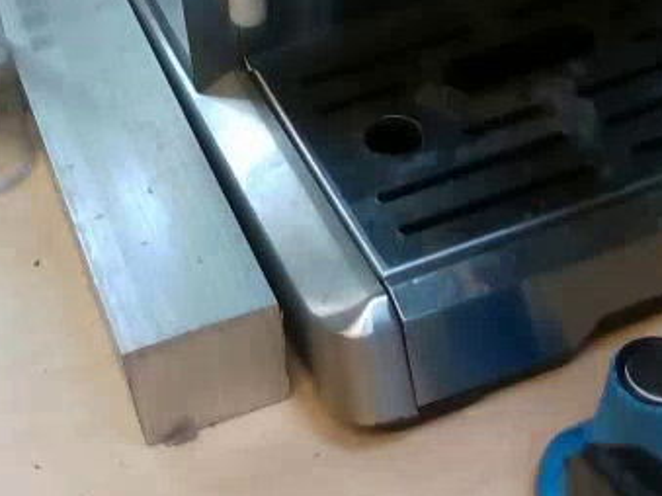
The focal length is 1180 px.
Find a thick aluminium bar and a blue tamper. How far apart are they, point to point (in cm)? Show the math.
Thick aluminium bar: pixel (120, 207), depth ≈ 38.9 cm
Blue tamper: pixel (641, 413), depth ≈ 30.0 cm
Difference in the image plane ≈ 14.9 cm
Depth difference = 38.9 - 30.0 = 8.9 cm
Straight-line distance = √(difference in the image plane² + depth difference²) = √(14.9² + 8.9²) = 17.4 cm
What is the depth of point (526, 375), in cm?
38.8
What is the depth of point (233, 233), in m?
0.375
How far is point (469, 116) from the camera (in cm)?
39.1
